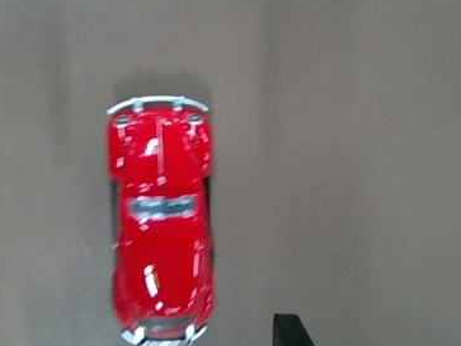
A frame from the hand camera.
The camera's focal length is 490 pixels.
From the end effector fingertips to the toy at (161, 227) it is 4.7 centimeters.
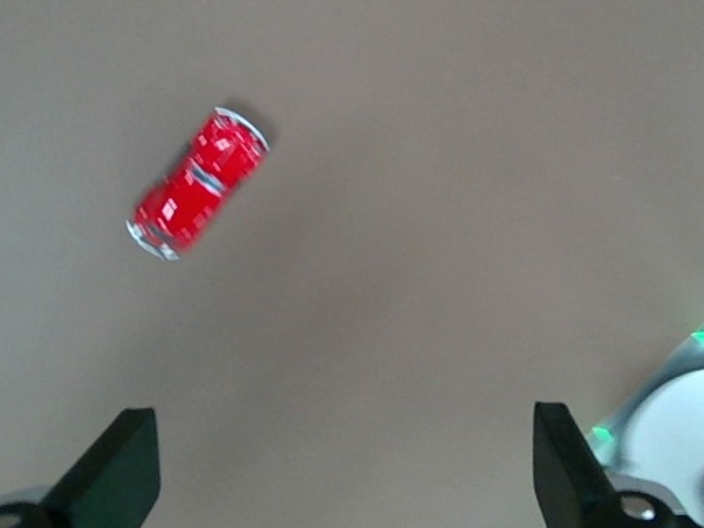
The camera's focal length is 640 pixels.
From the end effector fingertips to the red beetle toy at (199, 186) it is 28.9 centimeters.
